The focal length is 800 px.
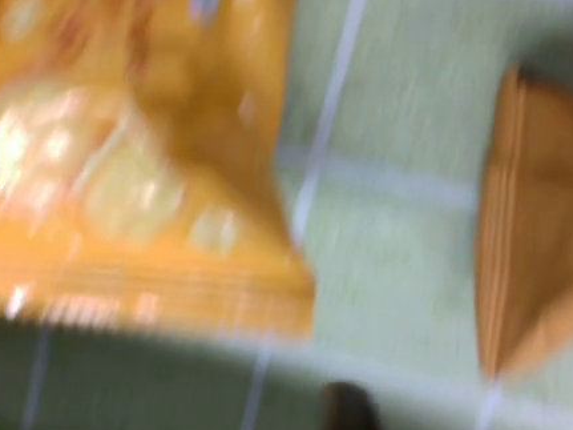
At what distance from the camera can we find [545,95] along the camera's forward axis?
0.18m

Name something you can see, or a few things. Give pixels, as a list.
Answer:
- orange snack pack (133,119)

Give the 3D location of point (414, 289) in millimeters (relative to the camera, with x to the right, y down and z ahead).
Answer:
(30, 18, 192)

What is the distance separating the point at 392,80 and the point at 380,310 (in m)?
0.05

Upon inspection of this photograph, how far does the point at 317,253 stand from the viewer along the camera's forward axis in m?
0.19

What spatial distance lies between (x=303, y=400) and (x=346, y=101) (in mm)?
73

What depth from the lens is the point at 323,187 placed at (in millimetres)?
186

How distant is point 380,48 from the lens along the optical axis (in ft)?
0.59

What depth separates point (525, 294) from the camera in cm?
18.8

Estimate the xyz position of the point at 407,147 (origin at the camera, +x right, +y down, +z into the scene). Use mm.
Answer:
(27, -15, 185)

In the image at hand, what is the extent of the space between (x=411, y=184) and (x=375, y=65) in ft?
0.09

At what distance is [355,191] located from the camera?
0.614 feet

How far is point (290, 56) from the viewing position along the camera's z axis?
177 mm

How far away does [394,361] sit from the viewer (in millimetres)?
196

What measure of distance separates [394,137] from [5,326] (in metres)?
0.10
